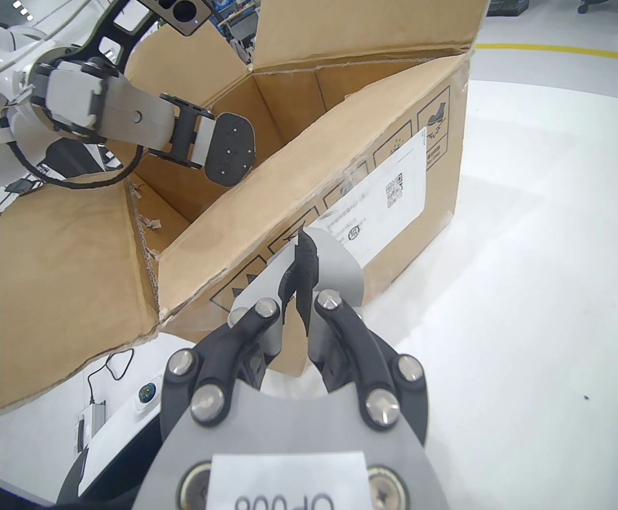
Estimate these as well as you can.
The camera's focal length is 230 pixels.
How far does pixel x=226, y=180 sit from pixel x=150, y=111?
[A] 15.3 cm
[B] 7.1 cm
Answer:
[B] 7.1 cm
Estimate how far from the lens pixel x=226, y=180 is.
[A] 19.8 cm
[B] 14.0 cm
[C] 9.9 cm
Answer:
[A] 19.8 cm
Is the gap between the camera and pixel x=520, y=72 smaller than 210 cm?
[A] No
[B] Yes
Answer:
[B] Yes
